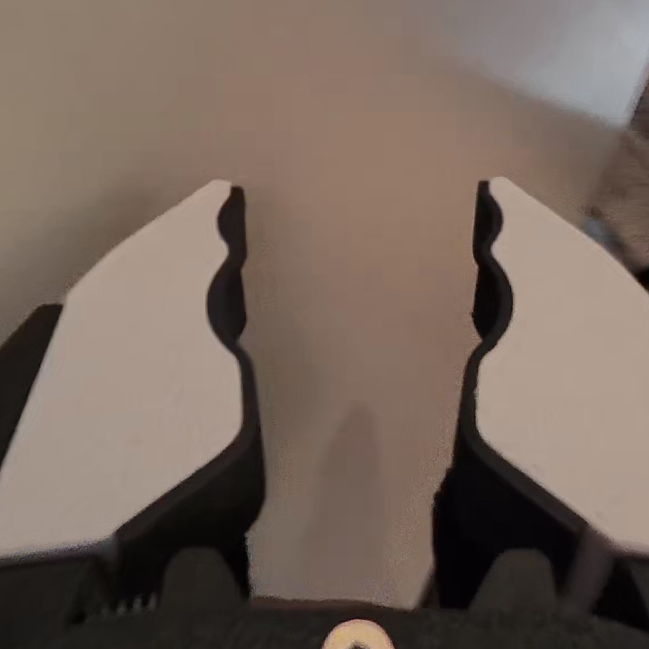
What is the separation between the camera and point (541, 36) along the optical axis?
0.308 meters

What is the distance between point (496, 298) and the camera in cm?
9.5

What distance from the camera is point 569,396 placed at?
0.077 m

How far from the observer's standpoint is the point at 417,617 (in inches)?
2.20

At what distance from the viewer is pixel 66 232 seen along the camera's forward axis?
170mm

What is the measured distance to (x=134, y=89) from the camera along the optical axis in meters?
0.188

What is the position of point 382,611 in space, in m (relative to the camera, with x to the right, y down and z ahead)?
(0.005, 0.023, 0.056)

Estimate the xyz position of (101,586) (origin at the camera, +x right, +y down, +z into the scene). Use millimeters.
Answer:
(-22, 25, 68)

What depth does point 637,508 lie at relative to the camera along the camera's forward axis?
0.066m

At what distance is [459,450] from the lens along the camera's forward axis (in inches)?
3.01

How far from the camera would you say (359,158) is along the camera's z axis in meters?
0.225
